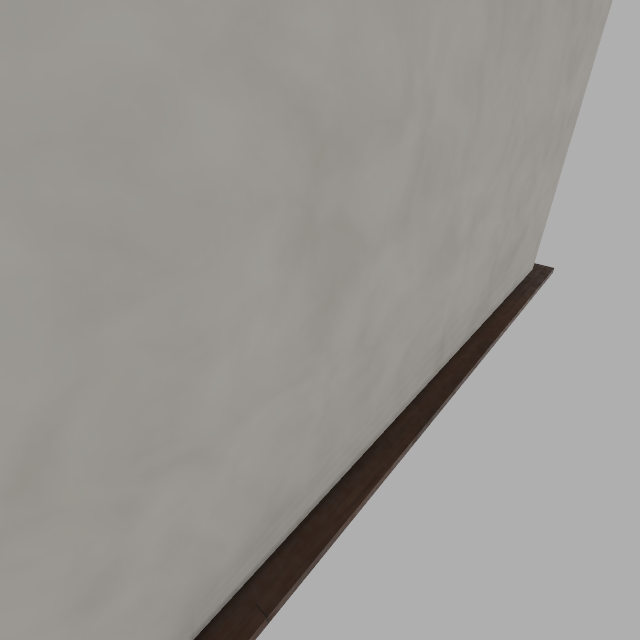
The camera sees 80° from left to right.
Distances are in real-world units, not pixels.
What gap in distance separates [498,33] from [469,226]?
0.75m

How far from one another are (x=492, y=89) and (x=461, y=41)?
14.73 inches

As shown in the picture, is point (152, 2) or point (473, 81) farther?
point (473, 81)

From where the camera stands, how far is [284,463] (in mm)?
1314

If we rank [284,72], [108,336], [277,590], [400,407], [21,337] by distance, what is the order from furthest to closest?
[400,407]
[277,590]
[284,72]
[108,336]
[21,337]

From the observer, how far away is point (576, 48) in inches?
84.86

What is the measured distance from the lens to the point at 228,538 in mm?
1213

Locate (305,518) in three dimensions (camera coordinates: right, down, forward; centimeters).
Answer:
(-6.0, 82.4, 158.9)

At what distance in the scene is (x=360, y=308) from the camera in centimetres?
133.9

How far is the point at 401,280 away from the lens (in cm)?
150.5

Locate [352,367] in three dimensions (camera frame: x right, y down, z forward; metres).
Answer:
(0.123, 0.180, 1.447)

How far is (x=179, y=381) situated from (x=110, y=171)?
1.460 ft

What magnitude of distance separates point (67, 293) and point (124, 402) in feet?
0.83

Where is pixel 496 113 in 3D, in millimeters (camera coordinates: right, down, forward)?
(755, -884, 1637)

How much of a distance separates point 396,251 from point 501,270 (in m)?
1.54

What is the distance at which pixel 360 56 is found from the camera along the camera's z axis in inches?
36.28

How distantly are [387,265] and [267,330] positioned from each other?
575 millimetres

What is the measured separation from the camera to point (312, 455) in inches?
57.05

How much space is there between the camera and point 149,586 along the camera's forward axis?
100.9cm

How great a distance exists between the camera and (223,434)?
1022 mm

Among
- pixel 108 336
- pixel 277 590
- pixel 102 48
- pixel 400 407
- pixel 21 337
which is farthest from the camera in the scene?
pixel 400 407

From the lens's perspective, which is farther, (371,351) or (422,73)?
(371,351)

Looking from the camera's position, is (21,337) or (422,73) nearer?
(21,337)
